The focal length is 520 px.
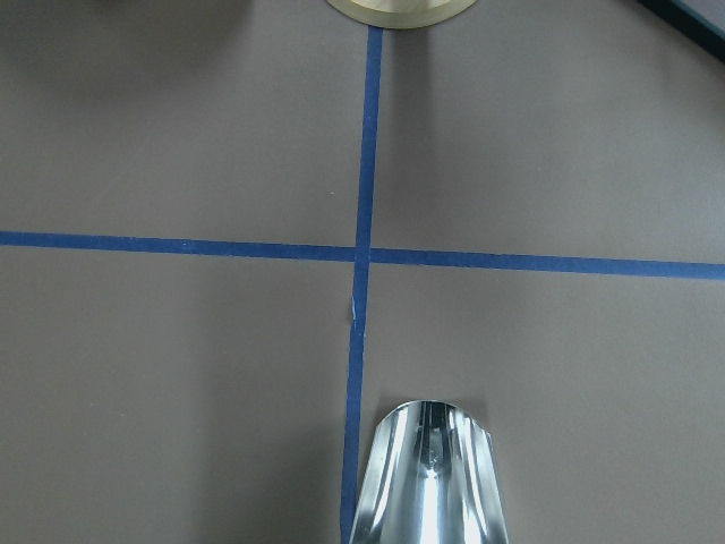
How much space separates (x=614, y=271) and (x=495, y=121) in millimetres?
127

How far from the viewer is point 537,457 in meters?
0.341

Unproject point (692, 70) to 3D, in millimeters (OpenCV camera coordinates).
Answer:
(221, -134, 350)

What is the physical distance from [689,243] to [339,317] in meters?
0.236

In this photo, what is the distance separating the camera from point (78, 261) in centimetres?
36.8

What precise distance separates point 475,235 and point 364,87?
0.418 ft

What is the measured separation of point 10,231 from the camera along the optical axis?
0.372 m

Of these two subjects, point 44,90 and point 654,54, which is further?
point 44,90

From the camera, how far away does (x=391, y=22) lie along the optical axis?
1.178ft

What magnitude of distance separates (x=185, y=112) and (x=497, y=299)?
25.3cm

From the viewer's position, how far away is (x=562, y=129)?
35.3cm

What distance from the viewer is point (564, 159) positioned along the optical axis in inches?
13.83

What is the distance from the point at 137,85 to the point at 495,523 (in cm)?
37.8

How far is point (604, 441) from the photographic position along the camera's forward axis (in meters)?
0.339

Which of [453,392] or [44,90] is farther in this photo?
[44,90]

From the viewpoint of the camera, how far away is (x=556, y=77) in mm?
355

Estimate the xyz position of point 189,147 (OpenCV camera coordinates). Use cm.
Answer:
(-12.2, -8.6, 36.8)

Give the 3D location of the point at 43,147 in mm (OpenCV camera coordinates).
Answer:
(-229, -88, 374)

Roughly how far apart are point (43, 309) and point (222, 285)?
12.9cm

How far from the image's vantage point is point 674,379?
33.9cm

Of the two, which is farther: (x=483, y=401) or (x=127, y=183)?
(x=127, y=183)
